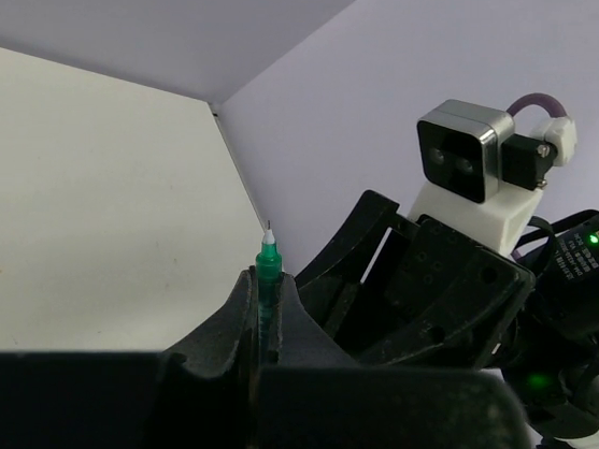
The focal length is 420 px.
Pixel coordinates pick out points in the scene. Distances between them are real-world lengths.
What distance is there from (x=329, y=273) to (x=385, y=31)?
710 millimetres

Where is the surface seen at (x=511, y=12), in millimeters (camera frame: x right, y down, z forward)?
(351, -352, 706)

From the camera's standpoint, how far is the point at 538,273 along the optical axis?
0.24 metres

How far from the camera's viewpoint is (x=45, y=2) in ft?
1.69

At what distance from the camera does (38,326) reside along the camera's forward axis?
16.72 inches

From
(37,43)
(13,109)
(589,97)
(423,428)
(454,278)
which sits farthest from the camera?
(589,97)

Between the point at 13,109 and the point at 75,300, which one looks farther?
the point at 13,109

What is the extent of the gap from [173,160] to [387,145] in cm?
39.7

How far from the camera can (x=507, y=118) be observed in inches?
7.77

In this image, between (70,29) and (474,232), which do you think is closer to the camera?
(474,232)

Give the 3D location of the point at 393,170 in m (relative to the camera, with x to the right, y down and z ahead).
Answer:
(0.178, -0.103, 0.810)

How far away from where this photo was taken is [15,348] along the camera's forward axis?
0.40 m

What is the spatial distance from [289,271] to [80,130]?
501 mm

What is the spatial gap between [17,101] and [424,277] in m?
0.55

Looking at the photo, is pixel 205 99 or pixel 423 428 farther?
pixel 205 99

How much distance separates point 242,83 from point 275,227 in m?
0.32

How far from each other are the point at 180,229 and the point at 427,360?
0.55 m

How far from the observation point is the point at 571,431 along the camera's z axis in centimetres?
27.7

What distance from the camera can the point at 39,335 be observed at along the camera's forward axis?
1.380 feet

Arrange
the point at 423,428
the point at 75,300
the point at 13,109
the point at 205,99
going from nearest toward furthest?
the point at 423,428
the point at 75,300
the point at 13,109
the point at 205,99

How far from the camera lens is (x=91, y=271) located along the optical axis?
1.653 ft

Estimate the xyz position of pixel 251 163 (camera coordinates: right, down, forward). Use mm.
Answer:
(-109, -136, 943)

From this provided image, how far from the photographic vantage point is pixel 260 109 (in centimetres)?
92.2
